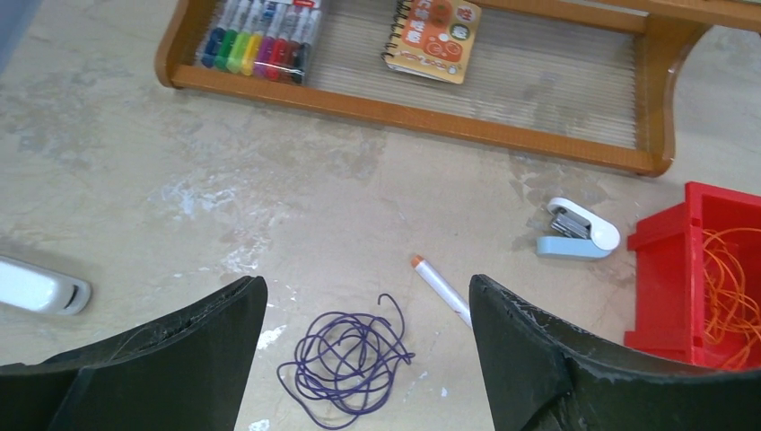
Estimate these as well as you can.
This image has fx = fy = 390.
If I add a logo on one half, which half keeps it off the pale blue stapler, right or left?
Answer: left
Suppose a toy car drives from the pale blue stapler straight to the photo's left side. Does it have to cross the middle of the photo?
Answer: yes
